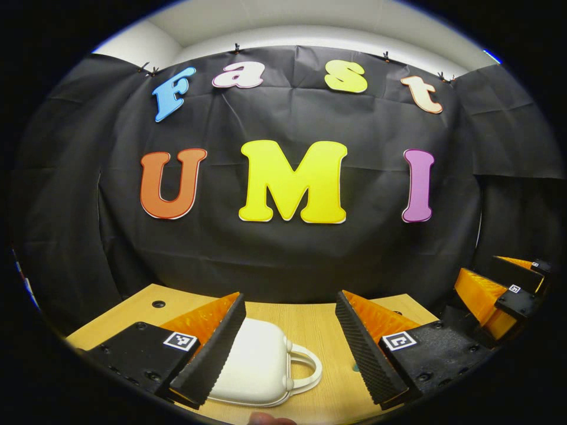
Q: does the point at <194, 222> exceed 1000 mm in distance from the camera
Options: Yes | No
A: No
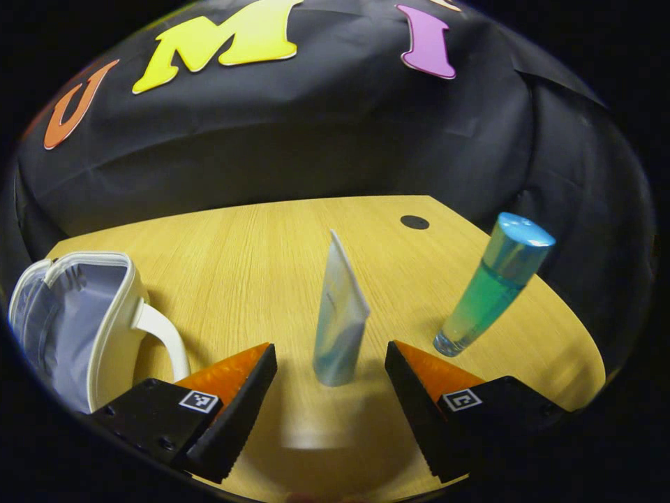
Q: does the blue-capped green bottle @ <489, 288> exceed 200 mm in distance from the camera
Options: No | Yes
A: No
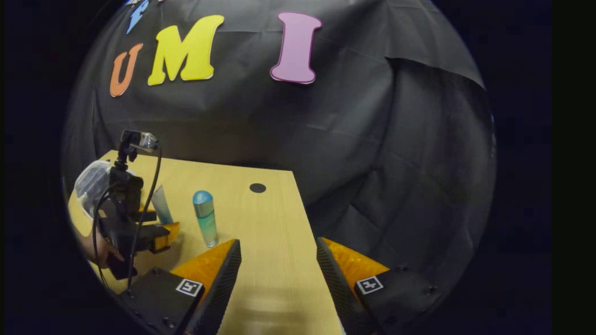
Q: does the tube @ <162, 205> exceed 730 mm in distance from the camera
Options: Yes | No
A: No
